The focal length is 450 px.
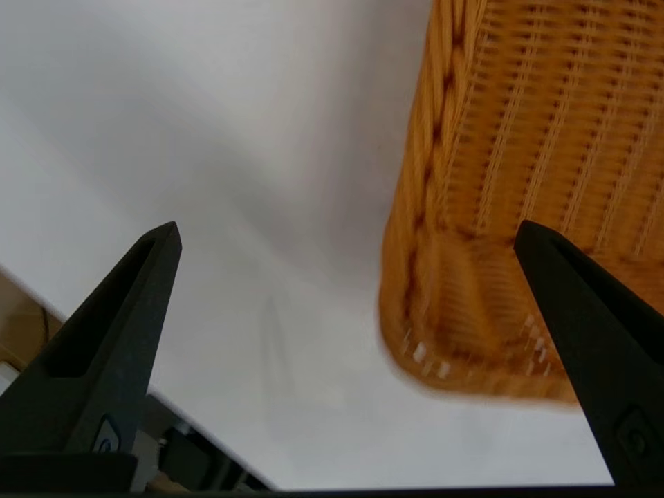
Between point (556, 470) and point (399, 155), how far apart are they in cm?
23.5

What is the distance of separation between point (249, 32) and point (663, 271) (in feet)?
0.794

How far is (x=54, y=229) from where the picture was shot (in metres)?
0.202

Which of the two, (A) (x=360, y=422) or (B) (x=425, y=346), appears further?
(A) (x=360, y=422)

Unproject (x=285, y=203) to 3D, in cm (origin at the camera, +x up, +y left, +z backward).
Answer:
(2.2, 2.3, -21.6)

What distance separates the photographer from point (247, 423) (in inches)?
9.71

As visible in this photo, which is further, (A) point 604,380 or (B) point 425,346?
(B) point 425,346

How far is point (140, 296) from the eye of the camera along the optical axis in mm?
90

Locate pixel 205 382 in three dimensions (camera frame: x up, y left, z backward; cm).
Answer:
(-7.1, 6.8, -23.5)

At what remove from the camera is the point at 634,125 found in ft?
0.717

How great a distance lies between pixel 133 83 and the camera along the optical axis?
0.627 feet

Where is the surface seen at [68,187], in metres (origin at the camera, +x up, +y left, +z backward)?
(0.028, 0.119, -0.198)

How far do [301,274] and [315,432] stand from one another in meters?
0.097

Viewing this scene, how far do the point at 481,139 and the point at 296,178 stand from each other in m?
0.090

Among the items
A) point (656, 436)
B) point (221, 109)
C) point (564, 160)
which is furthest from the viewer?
point (564, 160)

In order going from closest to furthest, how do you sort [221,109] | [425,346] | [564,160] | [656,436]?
[656,436] < [425,346] < [221,109] < [564,160]

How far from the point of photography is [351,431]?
0.848ft

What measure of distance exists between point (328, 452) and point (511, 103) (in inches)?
8.36

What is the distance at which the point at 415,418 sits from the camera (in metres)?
0.263

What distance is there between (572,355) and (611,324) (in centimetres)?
1.7

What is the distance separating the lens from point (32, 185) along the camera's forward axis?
0.642 feet

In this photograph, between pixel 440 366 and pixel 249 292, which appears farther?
pixel 249 292

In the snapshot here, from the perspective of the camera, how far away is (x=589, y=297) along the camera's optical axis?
0.304ft
